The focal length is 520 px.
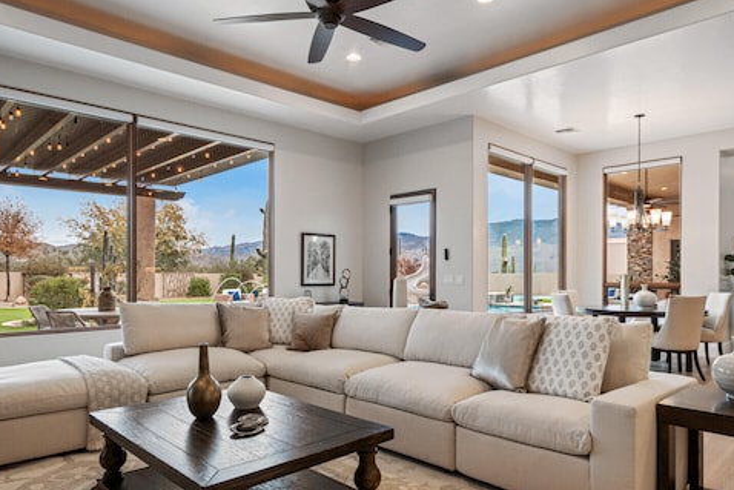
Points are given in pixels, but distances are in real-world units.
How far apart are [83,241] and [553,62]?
196 inches

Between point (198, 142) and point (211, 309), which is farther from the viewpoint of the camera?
point (198, 142)

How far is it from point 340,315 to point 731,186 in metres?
6.42

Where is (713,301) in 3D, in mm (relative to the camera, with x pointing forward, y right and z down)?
(6258, 4269, 703)

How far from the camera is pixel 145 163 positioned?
5862 millimetres

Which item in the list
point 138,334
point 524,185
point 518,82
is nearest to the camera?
point 138,334

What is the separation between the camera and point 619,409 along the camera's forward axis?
232 centimetres

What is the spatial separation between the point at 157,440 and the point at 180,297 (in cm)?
388

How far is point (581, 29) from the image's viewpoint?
4.81m

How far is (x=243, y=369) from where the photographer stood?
13.9 ft

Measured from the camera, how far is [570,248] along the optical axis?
8378mm

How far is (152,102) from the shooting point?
18.9 ft

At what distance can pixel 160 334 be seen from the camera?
14.5 ft

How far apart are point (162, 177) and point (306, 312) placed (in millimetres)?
2468

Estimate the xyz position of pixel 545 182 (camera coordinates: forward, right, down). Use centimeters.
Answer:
(810, 281, -98)

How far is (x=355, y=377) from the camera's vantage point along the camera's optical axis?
3.71 meters

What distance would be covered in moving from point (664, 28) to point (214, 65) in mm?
4280

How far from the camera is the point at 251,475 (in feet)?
6.38

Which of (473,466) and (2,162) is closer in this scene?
(473,466)

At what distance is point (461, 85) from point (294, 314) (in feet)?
9.96

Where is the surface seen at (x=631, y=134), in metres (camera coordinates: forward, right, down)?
(7.28, 3.73, -1.55)

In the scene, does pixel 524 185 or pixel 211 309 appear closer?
pixel 211 309

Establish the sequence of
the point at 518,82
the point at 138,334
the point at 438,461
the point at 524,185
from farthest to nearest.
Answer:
1. the point at 524,185
2. the point at 518,82
3. the point at 138,334
4. the point at 438,461
